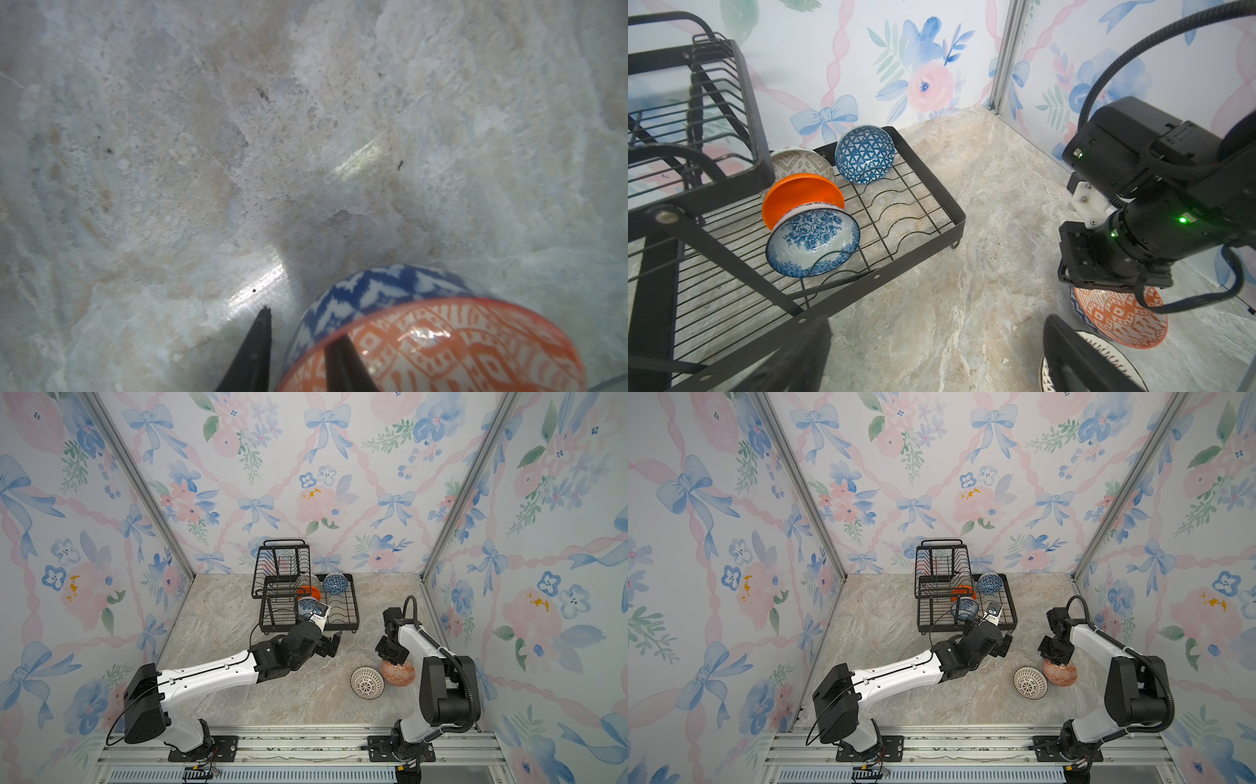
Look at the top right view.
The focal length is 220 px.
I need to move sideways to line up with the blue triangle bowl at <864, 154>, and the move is 13.5 centimeters to the left.
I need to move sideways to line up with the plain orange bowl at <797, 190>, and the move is 20.6 centimeters to the left.
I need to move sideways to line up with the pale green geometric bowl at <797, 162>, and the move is 22.1 centimeters to the left.
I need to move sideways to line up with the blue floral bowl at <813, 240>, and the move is 19.5 centimeters to the left.
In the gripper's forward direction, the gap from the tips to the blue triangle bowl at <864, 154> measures 36.0 centimeters.
